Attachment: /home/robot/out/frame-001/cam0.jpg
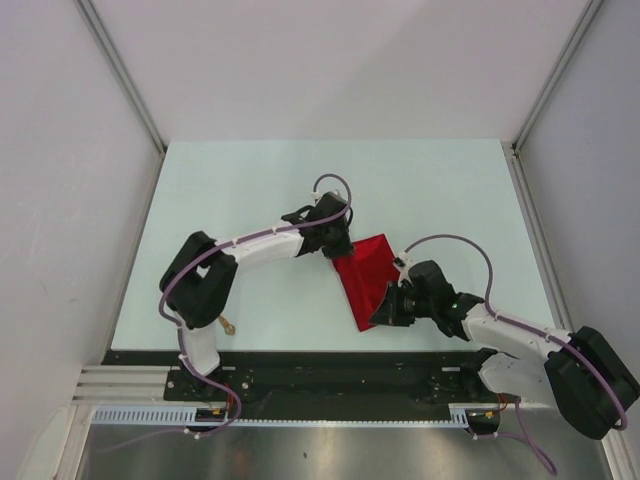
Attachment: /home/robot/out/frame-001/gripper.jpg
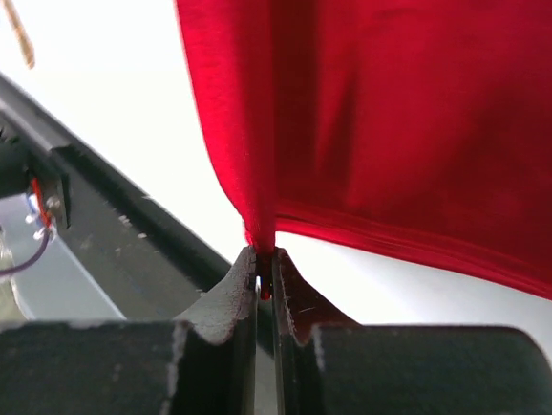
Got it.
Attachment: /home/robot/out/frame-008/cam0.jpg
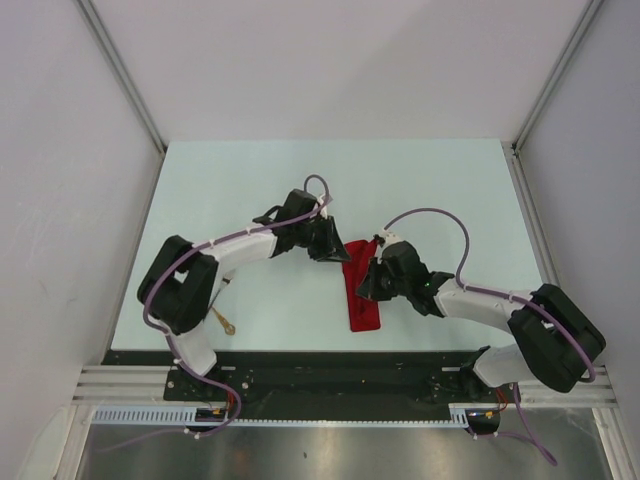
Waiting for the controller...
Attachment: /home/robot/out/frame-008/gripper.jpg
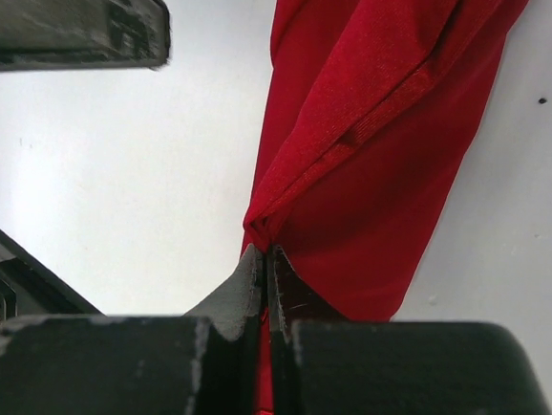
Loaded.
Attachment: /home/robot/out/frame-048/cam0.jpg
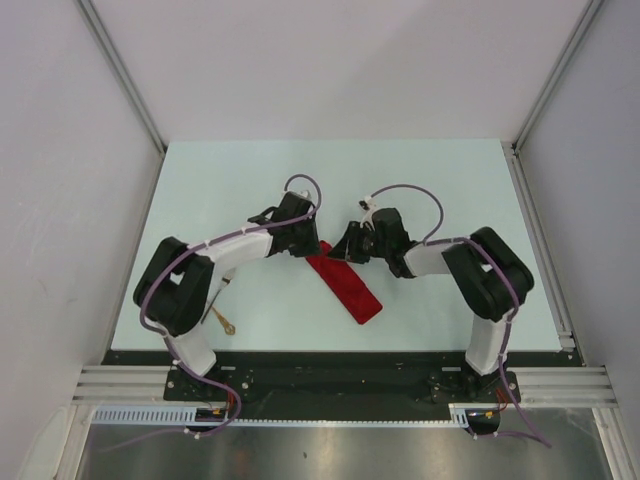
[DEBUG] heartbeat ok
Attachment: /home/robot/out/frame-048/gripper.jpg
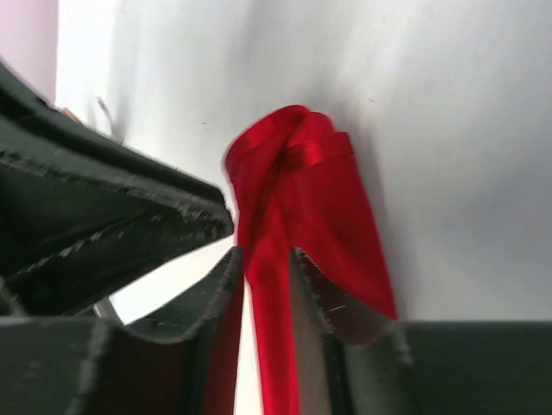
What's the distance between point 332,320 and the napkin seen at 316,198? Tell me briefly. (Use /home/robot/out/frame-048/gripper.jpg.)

About 87 millimeters, straight-line.

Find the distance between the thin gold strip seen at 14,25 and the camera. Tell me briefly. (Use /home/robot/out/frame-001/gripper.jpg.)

352 millimeters, roughly.

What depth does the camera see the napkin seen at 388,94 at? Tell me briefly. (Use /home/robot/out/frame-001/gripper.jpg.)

Depth: 129 millimeters.

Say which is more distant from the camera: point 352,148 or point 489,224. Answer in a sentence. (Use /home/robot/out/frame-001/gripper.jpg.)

Point 352,148 is further away.

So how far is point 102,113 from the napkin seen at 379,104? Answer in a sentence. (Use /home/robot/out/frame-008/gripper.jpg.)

It's about 187 millimeters.

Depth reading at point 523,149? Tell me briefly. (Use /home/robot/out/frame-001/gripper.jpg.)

Around 108 millimeters.

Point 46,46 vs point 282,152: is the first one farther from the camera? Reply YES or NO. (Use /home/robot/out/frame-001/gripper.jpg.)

YES

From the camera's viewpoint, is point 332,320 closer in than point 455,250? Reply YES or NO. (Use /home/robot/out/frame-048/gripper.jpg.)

YES

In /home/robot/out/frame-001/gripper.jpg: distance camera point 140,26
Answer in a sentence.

I'd say 221 millimeters.

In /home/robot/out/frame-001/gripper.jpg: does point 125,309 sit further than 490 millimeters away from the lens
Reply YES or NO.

NO

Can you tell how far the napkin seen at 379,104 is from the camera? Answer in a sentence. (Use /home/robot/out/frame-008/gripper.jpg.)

It's 137 millimeters away.

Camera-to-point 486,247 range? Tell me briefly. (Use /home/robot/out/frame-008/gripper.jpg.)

149 millimeters, roughly.

